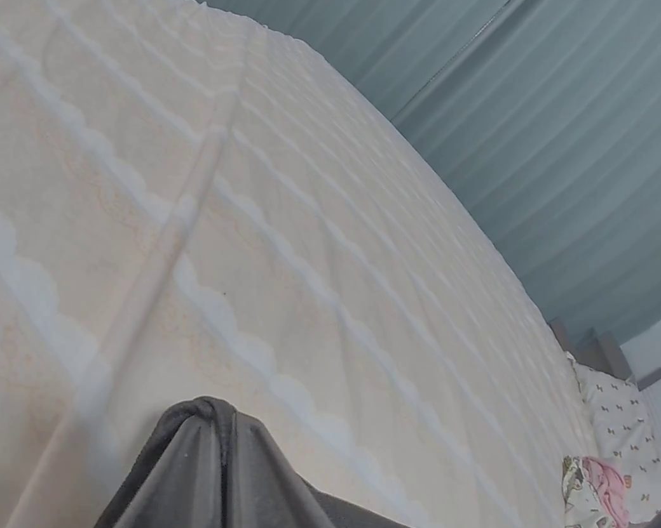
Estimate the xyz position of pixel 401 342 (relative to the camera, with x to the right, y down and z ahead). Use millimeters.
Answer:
(56, 60, 261)

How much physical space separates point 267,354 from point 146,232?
3.25 inches

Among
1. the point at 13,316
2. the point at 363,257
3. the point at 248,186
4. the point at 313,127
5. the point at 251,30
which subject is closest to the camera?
the point at 13,316

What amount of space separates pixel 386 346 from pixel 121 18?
0.405m

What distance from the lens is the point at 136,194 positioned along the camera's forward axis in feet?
0.471

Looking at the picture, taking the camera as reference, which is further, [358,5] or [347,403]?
[358,5]

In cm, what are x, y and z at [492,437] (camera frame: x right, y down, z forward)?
(17.0, 16.9, 31.1)

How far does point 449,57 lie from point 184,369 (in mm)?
1597

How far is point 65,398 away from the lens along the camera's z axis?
0.250ft

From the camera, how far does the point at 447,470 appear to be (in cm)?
22.3

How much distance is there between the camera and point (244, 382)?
0.136 metres

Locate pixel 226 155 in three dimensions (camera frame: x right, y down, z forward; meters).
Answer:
(-0.073, -0.081, 0.227)

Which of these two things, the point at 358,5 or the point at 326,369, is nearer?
the point at 326,369

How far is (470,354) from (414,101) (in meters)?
1.324

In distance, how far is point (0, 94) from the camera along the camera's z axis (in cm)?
10.4

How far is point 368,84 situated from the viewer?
1415 millimetres

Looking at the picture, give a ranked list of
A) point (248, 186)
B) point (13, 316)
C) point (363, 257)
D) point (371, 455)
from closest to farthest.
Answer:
point (13, 316) → point (371, 455) → point (248, 186) → point (363, 257)

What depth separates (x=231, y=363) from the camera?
13.5cm

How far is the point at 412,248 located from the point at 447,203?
1.764 feet

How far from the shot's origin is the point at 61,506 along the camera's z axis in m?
0.060

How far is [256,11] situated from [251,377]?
182.1 centimetres

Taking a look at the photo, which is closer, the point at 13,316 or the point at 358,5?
the point at 13,316

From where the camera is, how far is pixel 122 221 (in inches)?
5.06
